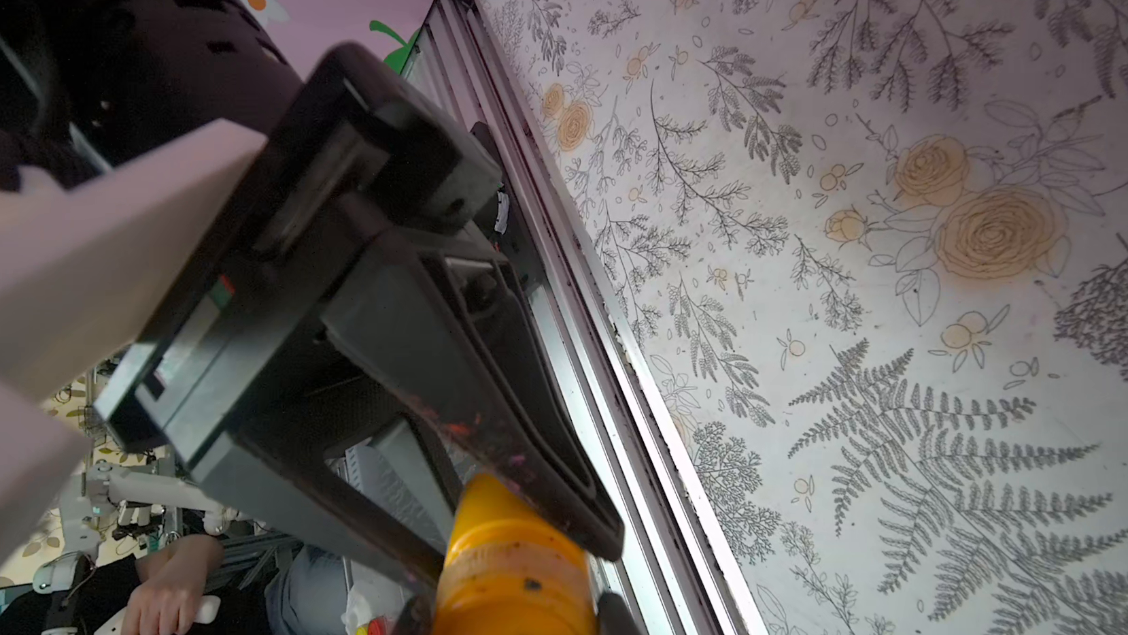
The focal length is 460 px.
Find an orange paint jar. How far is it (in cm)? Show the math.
Position in the image: (516, 614)
Edges: (438, 586), (592, 602)
Span in pixels = sqrt((592 - 438)^2 + (602 - 586)^2) = 155 px
Physical span: about 2.9 cm
Depth = focal length * physical span / span in pixels = 460 * 2.9 / 155 = 8.6 cm
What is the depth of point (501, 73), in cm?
49.0
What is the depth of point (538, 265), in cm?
42.3
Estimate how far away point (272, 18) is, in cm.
54.3
